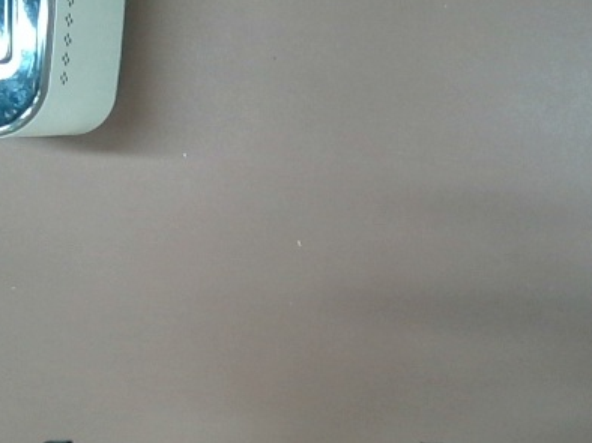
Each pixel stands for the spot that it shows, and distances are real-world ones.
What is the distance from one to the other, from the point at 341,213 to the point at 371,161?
0.190 ft

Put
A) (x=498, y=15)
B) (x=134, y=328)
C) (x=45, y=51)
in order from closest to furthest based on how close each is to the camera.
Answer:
1. (x=45, y=51)
2. (x=498, y=15)
3. (x=134, y=328)

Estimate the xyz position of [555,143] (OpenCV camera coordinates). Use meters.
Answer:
(0.246, -0.074, 0.562)

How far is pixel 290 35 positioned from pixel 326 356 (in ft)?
1.038

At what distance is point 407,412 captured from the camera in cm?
60.2

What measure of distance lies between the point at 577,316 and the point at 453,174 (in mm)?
195

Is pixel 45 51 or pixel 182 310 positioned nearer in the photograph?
pixel 45 51

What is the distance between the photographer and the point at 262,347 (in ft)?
1.945

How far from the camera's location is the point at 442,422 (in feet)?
1.981

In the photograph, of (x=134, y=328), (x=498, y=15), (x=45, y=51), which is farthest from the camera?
(x=134, y=328)

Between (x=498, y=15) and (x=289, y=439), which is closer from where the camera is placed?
(x=498, y=15)

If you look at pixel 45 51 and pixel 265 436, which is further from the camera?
pixel 265 436

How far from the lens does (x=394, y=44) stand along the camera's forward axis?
0.551m

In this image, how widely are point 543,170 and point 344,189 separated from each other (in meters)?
0.191

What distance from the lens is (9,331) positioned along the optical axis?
59.2 cm

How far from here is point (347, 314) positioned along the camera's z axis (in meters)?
0.587

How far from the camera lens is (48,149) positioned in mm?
566

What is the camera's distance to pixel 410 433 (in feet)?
1.987

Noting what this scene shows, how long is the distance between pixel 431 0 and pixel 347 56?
9.0 centimetres

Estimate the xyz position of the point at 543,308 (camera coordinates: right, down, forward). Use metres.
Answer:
(0.249, 0.088, 0.585)

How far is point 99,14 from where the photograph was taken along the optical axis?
1.488 feet

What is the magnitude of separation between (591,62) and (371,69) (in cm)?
20.3

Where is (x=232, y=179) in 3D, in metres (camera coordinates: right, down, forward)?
(-0.062, -0.040, 0.569)
